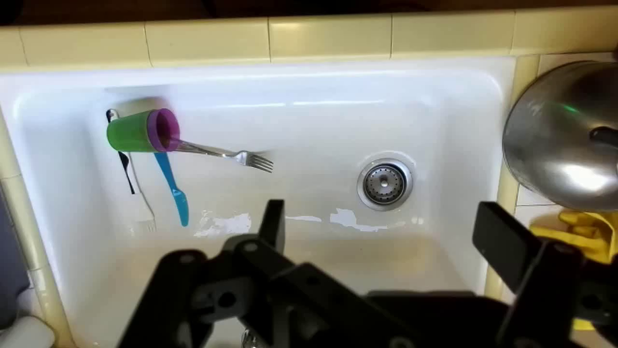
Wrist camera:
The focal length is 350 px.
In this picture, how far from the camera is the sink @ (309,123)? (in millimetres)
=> Maybe 667 millimetres.
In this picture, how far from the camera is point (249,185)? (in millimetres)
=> Maybe 708 millimetres.
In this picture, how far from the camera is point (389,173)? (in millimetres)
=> Maybe 708 millimetres.
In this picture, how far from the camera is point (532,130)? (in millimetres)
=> Maybe 481 millimetres.
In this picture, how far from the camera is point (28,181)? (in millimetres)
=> Maybe 529 millimetres.
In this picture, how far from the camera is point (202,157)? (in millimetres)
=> Maybe 687 millimetres.
